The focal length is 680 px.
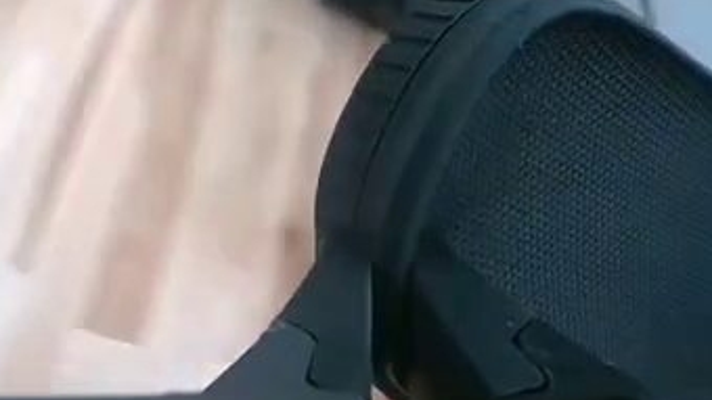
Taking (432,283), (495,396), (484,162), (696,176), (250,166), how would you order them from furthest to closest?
(250,166)
(696,176)
(484,162)
(432,283)
(495,396)

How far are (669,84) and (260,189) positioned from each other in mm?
451

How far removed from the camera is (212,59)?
1.959ft

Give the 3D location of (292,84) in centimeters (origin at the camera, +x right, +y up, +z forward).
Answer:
(-6.0, 10.8, 63.1)

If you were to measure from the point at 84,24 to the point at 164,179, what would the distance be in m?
0.15

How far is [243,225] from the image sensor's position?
550 millimetres

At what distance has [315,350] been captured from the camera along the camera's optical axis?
68 mm

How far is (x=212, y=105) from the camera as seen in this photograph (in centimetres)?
57.9

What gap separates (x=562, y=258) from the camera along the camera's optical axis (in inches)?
5.58

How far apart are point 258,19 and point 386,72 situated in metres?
0.56

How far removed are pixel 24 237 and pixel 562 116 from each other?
1.387 feet

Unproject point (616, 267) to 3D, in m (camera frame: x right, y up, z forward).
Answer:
(0.056, -0.014, 0.151)

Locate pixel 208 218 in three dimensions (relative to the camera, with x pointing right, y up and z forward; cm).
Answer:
(-11.7, -1.4, 53.6)

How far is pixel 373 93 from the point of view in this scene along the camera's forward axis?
0.358 ft

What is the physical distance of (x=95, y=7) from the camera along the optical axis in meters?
0.56

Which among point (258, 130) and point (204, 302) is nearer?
point (204, 302)

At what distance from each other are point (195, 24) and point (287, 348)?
0.58 m

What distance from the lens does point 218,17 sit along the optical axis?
0.62 meters

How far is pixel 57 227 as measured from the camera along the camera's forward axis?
0.47 meters

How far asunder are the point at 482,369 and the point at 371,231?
0.04 metres

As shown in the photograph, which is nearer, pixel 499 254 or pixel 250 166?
pixel 499 254

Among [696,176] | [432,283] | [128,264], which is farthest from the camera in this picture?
[128,264]

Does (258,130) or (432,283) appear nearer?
(432,283)
